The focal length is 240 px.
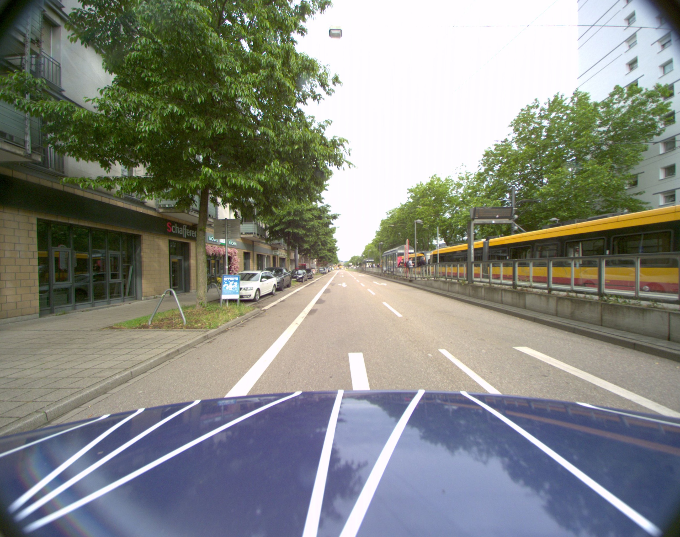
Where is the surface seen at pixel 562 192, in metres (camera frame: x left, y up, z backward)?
(-22.75, 8.09, -24.59)

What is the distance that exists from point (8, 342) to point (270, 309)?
258 inches

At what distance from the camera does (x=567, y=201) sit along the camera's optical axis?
25876 mm

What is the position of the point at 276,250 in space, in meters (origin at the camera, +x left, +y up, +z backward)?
(8.80, 2.85, -32.56)

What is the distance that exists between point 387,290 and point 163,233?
1317 cm

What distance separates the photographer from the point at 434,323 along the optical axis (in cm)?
679

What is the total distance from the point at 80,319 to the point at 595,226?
1995 centimetres

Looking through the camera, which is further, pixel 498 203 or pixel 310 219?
pixel 498 203

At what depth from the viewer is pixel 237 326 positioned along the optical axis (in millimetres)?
7076

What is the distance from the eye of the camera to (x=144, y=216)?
10653mm

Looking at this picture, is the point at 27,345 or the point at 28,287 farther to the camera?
the point at 28,287

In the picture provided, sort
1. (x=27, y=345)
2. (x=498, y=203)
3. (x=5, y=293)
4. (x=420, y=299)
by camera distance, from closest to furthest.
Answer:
(x=27, y=345), (x=5, y=293), (x=420, y=299), (x=498, y=203)

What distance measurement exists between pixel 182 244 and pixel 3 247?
773cm

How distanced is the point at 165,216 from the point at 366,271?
4436cm

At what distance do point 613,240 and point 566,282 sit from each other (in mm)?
2779

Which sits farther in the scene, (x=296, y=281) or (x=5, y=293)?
(x=296, y=281)

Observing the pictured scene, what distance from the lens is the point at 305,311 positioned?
9475 millimetres

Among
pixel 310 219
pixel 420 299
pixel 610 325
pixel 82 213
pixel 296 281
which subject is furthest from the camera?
pixel 296 281

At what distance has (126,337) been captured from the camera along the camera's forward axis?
5.82 m

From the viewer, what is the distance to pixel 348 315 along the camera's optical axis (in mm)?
8386

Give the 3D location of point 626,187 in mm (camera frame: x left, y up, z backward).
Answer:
(-31373, 9214, -26242)

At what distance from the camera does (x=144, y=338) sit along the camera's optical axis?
566 centimetres

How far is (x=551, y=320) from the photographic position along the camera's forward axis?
602 cm
